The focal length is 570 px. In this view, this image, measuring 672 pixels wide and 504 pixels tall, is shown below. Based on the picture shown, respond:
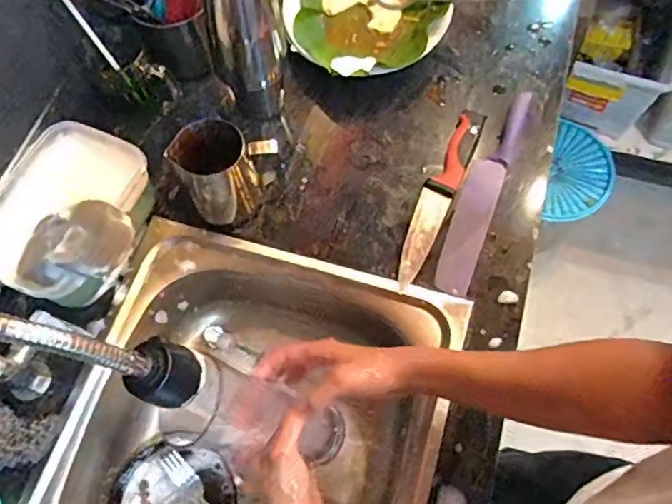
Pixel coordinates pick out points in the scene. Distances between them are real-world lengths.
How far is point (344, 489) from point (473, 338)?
9.74 inches

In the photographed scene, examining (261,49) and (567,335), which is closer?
(261,49)

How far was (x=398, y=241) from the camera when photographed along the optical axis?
68.7 centimetres

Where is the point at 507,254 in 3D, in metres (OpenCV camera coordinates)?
(0.204, 0.003, 0.674)

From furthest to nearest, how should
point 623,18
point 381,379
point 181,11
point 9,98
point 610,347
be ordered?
point 623,18
point 181,11
point 9,98
point 381,379
point 610,347

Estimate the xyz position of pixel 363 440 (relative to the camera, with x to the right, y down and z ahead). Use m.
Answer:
(0.035, 0.235, 0.706)

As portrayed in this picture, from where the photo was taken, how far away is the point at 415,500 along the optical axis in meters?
0.56

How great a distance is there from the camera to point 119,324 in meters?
0.64

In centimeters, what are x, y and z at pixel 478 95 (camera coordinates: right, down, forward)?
(19.5, -21.5, 77.4)

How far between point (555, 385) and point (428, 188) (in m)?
0.30

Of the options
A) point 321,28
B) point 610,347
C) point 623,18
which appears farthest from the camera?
point 623,18

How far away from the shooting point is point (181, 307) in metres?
0.73

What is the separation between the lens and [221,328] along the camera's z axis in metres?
0.76

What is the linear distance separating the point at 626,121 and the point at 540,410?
122.1cm

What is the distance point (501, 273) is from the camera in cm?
66.3

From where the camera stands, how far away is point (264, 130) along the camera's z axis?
0.78 m

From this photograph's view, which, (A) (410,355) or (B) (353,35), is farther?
(B) (353,35)

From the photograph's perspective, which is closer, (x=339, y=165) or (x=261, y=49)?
(x=261, y=49)

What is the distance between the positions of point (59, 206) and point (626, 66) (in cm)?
147.8

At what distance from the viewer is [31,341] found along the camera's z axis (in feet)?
1.14

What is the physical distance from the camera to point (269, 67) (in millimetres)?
685

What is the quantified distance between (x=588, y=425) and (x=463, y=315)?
0.20 m

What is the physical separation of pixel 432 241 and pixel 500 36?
0.35 metres
